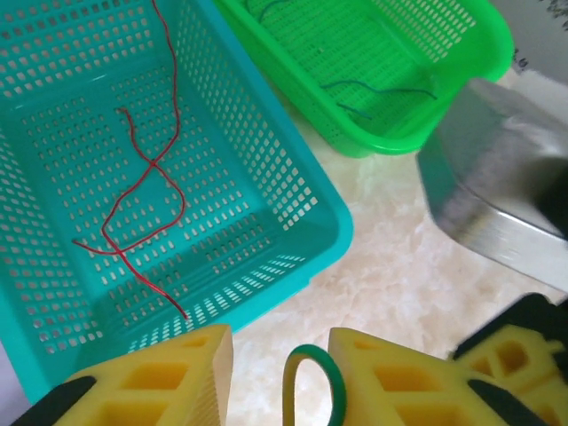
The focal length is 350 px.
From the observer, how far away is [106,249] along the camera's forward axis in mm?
349

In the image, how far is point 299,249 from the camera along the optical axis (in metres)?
0.327

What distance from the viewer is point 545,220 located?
5.0 centimetres

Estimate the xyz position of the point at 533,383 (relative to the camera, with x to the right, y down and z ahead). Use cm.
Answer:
(6.8, 4.5, 9.2)

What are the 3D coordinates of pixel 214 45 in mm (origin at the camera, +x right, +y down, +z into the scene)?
(-62, -166, 338)

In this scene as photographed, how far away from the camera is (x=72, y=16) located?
33.5cm

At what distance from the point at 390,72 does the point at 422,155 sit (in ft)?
1.447

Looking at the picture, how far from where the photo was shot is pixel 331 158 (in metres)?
0.426

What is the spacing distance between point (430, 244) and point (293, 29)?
1.086 feet

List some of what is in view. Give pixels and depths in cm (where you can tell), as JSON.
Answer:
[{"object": "teal basket", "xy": [293, 177], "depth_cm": 32.2}, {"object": "red cable", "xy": [143, 204]}, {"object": "green basket", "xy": [417, 133], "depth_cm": 34.0}]

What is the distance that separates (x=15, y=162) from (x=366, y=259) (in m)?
0.378

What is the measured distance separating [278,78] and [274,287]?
243 mm

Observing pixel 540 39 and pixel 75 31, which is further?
pixel 540 39

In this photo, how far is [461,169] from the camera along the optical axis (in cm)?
6.3

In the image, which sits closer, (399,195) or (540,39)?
(399,195)

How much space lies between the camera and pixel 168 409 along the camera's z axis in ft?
0.185

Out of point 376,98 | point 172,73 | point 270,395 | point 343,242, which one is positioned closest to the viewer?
point 343,242

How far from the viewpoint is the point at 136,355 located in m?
0.073
